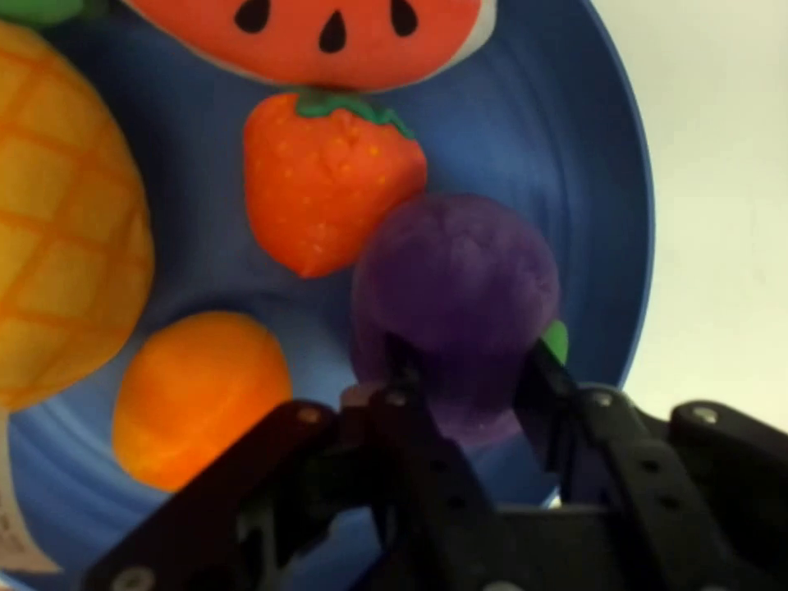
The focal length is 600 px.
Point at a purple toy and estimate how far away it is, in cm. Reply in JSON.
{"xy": [456, 288], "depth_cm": 14.5}
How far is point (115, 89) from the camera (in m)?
0.195
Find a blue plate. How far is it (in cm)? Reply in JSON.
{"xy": [526, 124], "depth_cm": 21.3}
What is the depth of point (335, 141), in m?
0.167
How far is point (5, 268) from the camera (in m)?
0.130
